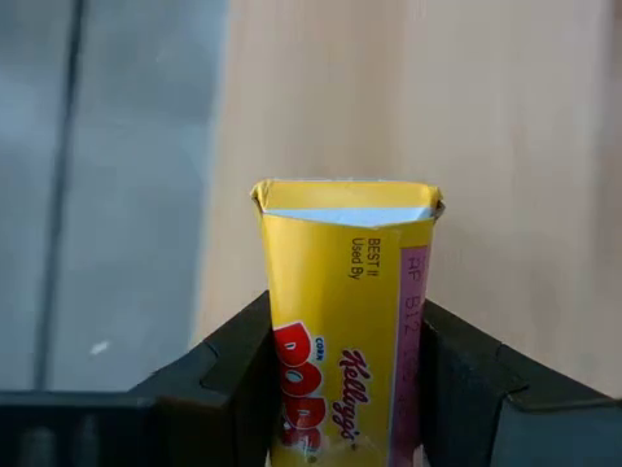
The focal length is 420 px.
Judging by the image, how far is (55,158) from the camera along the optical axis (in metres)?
1.674

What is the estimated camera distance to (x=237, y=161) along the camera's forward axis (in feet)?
0.788

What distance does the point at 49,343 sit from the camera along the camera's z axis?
5.353 ft

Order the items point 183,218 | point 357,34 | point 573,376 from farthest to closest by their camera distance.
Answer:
point 183,218 → point 573,376 → point 357,34

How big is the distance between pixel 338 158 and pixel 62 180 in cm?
175.8

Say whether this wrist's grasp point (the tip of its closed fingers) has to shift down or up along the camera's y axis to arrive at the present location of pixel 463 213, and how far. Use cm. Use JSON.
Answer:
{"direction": "up", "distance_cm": 2.9}

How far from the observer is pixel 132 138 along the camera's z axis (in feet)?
5.073

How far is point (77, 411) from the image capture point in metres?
0.035

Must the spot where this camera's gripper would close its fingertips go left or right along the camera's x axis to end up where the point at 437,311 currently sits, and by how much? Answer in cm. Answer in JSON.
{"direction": "right", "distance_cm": 1.8}

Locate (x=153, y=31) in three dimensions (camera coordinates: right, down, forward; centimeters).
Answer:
(-58.4, -74.7, 154.4)

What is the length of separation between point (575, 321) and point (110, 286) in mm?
1557

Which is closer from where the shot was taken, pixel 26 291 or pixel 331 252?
pixel 331 252

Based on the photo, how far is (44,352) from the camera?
1640 mm

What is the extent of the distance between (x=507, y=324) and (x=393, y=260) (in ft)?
0.482

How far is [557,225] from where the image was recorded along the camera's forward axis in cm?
18.7

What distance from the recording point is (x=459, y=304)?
199mm

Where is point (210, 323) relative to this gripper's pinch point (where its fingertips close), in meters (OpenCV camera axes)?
(-0.067, 0.032, 0.131)

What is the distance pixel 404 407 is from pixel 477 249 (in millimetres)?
135

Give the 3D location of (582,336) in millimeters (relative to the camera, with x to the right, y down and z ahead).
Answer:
(200, 76, 308)

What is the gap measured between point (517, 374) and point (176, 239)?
147.8cm

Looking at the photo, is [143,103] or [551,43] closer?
[551,43]

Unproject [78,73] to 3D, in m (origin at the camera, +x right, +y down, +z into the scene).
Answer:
(-0.930, -0.640, 1.658)

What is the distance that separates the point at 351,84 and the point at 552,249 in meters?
0.126

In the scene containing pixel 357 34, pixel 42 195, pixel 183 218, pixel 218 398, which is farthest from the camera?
pixel 42 195

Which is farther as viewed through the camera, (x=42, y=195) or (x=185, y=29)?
(x=42, y=195)

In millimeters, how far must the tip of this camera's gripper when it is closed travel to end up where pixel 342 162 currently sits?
125

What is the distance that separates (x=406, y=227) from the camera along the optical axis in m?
0.072
